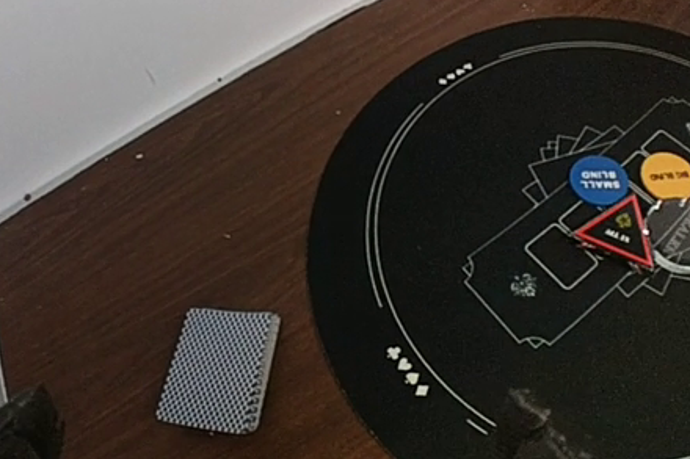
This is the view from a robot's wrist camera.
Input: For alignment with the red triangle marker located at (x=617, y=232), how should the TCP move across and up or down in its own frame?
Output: right 242 millimetres and down 93 millimetres
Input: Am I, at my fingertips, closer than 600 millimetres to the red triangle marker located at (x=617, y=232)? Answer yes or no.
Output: yes
